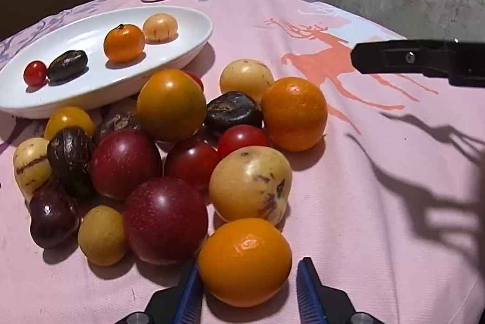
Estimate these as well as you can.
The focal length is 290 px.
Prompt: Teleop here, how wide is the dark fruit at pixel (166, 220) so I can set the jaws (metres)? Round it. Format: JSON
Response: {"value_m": 0.04}

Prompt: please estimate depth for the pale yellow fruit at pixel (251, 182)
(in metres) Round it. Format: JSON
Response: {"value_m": 0.12}

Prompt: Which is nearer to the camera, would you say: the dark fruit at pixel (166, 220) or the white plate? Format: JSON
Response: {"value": "dark fruit"}

